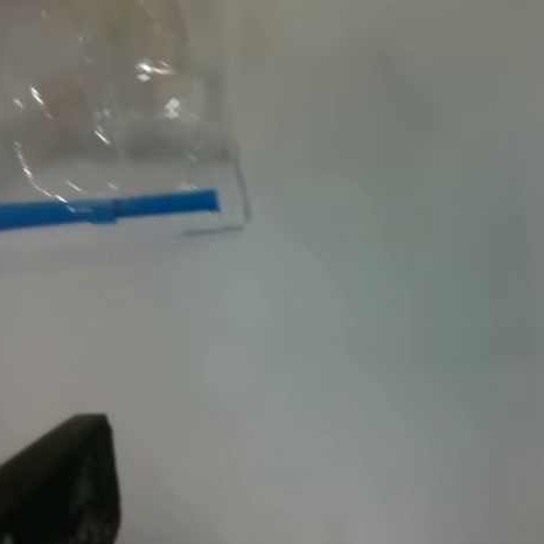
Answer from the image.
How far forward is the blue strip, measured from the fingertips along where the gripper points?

22.1 centimeters

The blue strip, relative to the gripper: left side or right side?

left

